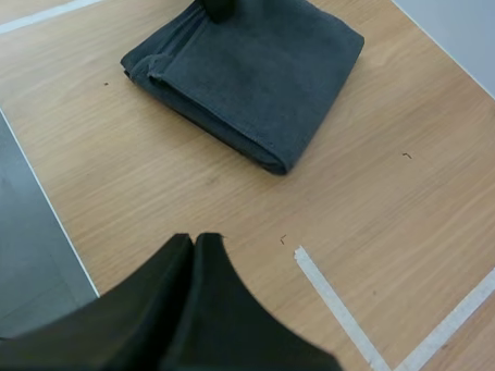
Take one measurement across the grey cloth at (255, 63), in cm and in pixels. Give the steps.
Real size: about 17.5 cm
Edges: (180, 14), (326, 110)
Size in pixels = sqrt((326 - 180)^2 + (110 - 14)^2) = 175 px
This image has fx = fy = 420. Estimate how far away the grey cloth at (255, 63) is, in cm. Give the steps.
Depth = focal length * real size / size in pixels = 420 * 17.5 / 175 = 42.0 cm
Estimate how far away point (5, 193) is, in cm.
101.3
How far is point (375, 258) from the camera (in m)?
0.353
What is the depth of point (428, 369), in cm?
31.7
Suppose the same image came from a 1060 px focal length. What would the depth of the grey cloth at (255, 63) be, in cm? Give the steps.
Depth = focal length * real size / size in pixels = 1060 * 17.5 / 175 = 106.0 cm
